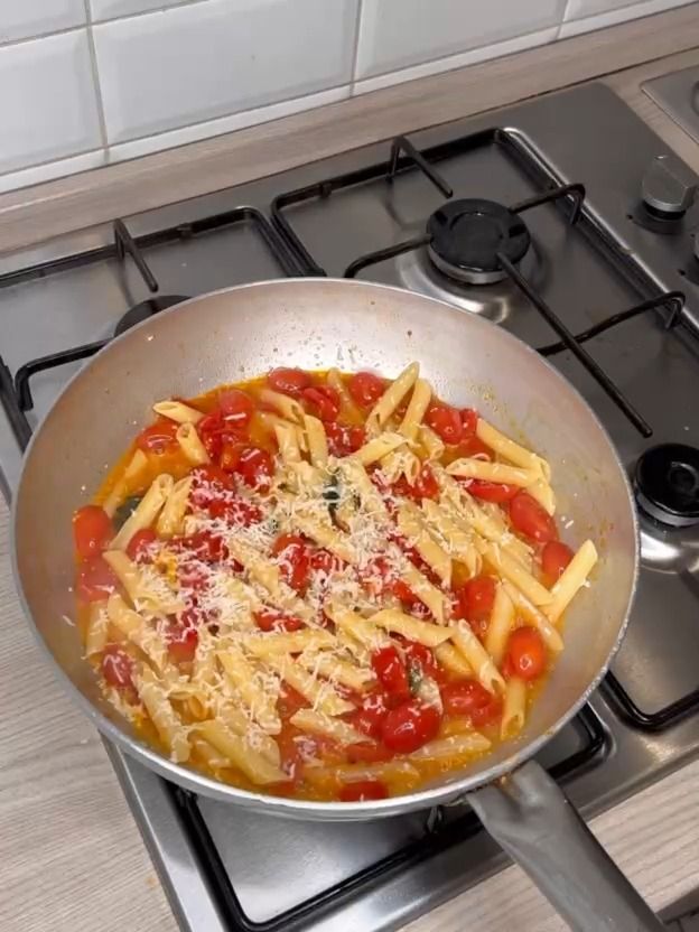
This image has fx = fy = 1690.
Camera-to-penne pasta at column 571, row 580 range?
843 mm
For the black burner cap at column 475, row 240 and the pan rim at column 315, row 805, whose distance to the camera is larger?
the black burner cap
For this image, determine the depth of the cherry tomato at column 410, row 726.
778 mm
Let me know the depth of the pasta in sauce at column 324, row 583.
840 mm
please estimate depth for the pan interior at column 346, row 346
938 mm
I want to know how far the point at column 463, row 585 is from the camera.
860 mm
